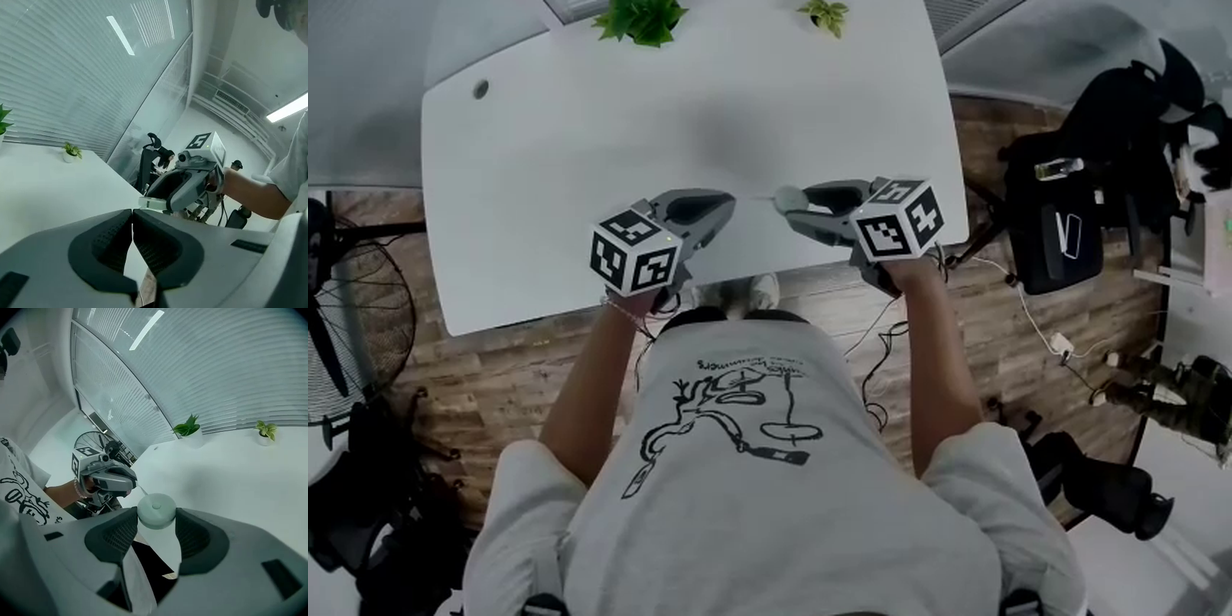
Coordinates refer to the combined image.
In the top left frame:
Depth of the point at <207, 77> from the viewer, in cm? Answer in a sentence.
The estimated depth of the point at <207, 77> from the camera is 243.2 cm.

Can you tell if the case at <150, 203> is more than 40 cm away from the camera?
No

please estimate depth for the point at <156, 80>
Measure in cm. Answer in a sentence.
The camera is separated from the point at <156, 80> by 91.6 cm.

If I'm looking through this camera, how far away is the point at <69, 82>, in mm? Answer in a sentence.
Relative to the camera, the point at <69, 82> sits at a depth of 335 mm.

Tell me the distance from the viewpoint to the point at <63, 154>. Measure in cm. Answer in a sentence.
From the viewpoint of this photo, the point at <63, 154> is 37.4 cm away.

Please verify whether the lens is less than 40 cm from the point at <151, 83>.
No

